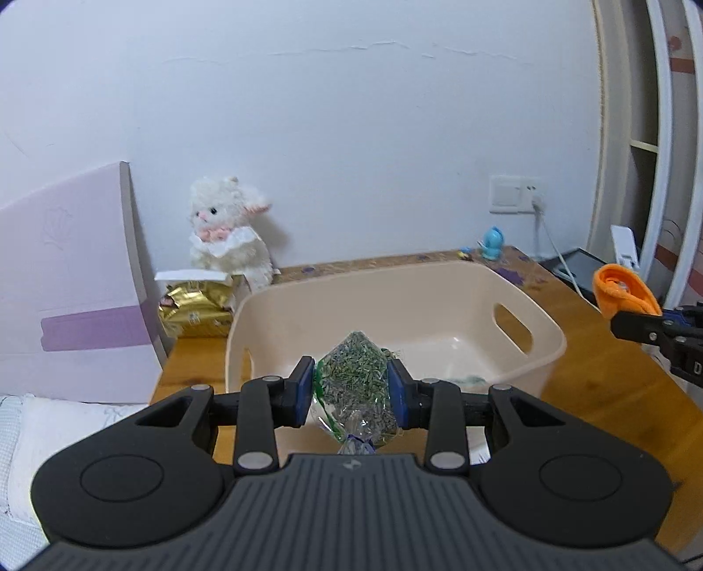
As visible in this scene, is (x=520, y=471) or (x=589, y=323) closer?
(x=520, y=471)

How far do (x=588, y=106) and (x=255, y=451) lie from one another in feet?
3.329

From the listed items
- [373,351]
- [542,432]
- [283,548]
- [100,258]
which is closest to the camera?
[283,548]

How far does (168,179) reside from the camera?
569 mm

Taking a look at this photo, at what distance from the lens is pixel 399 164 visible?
25.22 inches

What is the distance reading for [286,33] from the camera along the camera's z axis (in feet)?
1.566

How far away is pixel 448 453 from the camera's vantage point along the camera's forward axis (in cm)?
6.3

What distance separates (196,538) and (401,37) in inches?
28.75

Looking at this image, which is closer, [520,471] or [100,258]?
[520,471]

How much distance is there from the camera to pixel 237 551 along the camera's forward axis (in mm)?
36

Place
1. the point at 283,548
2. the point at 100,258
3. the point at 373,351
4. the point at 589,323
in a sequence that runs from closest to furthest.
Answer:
the point at 283,548
the point at 373,351
the point at 589,323
the point at 100,258

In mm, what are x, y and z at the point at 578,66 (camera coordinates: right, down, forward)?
(597, -583, 560)

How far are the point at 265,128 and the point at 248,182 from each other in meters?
0.115

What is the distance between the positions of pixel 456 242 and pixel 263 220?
440mm

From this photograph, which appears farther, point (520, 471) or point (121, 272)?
point (121, 272)

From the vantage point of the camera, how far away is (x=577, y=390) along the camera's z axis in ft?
1.101

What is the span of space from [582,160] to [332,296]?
2.642ft

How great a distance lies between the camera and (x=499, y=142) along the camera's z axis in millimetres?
644

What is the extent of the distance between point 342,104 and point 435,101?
0.193 metres

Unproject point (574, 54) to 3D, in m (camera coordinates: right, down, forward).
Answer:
(0.582, -0.610, 0.543)

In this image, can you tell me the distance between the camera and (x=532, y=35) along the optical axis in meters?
0.519

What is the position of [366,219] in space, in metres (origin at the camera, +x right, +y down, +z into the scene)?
(0.029, -0.143, 0.684)

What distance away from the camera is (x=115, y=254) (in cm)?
53.4
